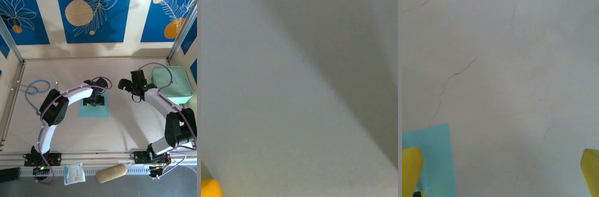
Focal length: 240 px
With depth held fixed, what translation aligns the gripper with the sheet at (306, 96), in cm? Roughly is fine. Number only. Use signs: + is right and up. [-1, 4]
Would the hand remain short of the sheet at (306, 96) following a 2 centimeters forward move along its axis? no
